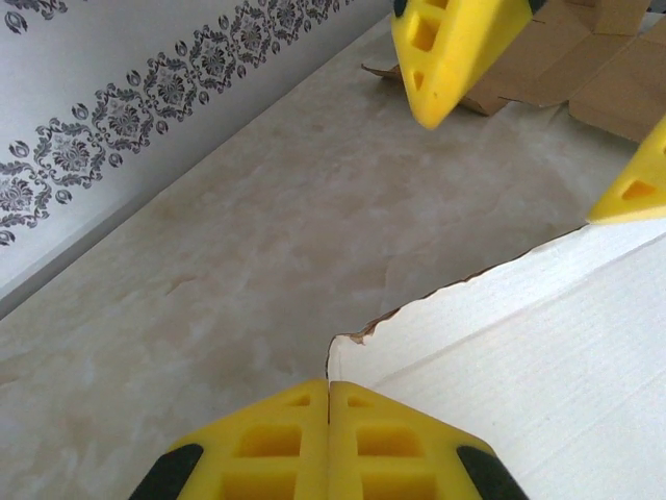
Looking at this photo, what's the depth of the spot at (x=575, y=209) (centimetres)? 33.2
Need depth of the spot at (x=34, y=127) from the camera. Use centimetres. 34.6
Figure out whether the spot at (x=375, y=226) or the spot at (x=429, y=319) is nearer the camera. spot at (x=429, y=319)
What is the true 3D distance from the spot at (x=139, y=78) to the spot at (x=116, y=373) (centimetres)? 27.6
